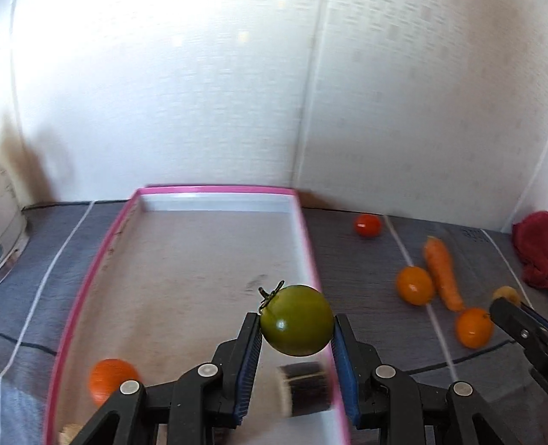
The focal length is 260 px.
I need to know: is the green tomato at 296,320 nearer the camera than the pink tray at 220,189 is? yep
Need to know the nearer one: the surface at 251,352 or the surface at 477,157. the surface at 251,352
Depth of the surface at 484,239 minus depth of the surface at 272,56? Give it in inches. about 3.9 inches
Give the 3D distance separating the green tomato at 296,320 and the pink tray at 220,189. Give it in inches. about 8.6 inches
